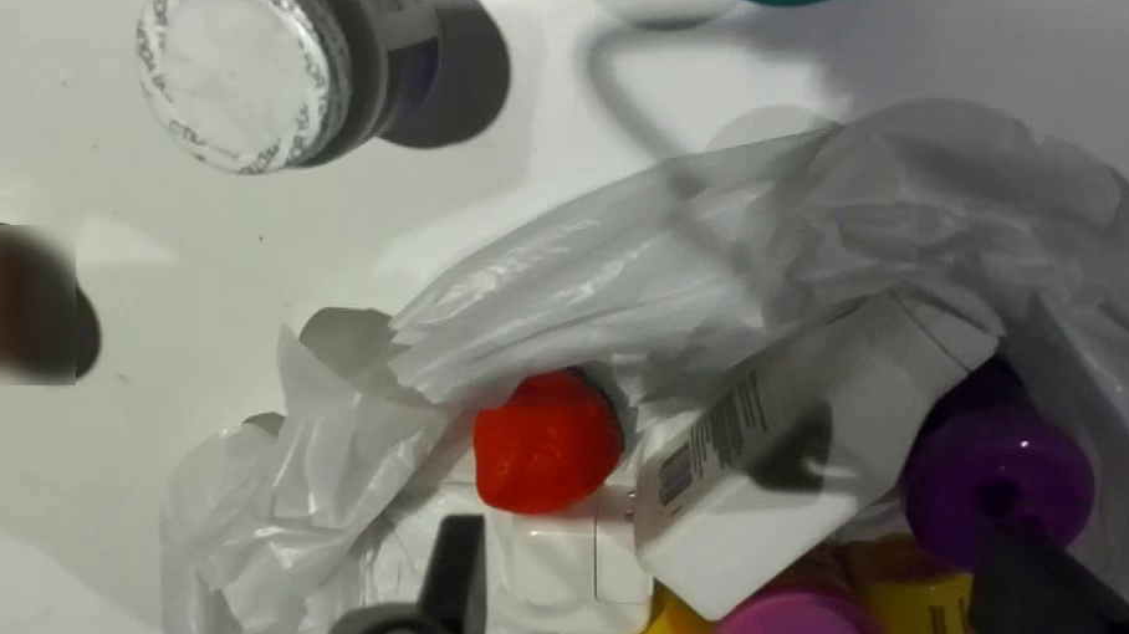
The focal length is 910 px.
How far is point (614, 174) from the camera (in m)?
0.260
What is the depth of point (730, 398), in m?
0.270
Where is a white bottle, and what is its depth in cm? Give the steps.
Position in the image: (852, 381)
Edge pixels: (641, 561), (961, 317)
Size in the image = sqrt((961 - 641)^2 + (561 - 317)^2) = 402 px
Actual size: about 10.4 cm
Distance = focal length * actual size / size in the image = 910 * 10.4 / 402 = 23.5 cm
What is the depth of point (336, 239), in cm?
27.9
